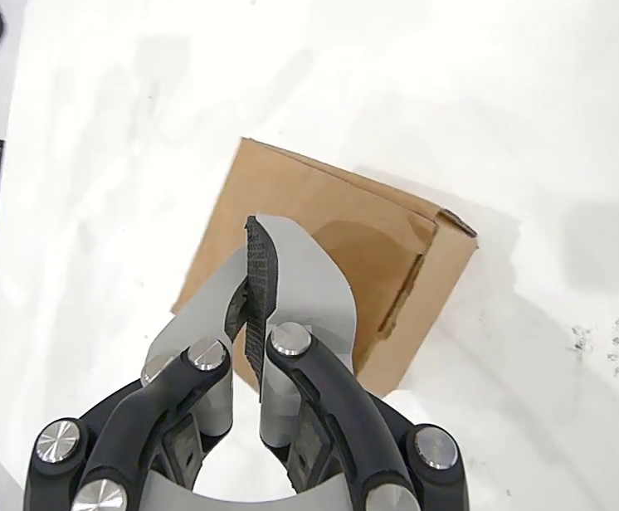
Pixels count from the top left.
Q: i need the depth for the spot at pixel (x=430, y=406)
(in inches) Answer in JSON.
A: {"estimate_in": 7.7}
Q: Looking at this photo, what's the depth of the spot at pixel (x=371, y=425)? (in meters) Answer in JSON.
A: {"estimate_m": 0.070}
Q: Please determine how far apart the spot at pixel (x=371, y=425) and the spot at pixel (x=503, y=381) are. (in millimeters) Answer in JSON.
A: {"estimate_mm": 134}
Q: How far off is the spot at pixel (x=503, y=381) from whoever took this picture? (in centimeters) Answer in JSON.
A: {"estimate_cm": 18.1}
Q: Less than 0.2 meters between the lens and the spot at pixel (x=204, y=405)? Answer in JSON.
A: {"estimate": true}
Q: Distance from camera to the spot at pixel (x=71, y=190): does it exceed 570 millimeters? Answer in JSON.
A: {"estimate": false}
